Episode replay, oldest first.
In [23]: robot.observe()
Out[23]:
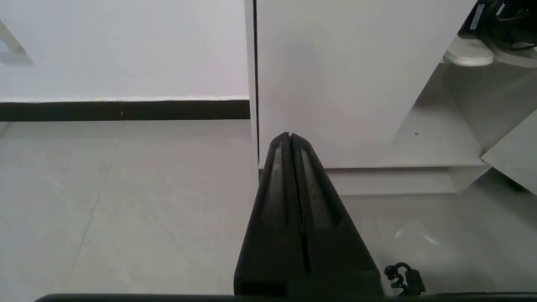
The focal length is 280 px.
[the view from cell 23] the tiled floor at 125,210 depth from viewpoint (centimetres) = 67.9
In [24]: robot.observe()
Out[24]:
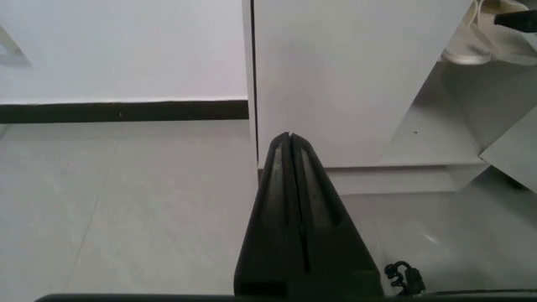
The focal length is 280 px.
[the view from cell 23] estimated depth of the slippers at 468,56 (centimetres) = 40.5
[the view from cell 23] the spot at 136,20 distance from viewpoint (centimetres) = 61.8
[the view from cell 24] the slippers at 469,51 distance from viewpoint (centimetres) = 42.5
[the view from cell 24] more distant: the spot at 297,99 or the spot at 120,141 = spot at 120,141
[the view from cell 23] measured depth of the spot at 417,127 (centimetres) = 65.1
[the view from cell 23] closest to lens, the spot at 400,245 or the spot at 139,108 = spot at 400,245
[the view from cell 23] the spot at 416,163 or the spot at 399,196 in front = spot at 416,163
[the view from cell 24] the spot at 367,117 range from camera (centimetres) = 47.9
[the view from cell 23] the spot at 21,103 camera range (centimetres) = 77.7
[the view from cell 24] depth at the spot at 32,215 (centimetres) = 66.8
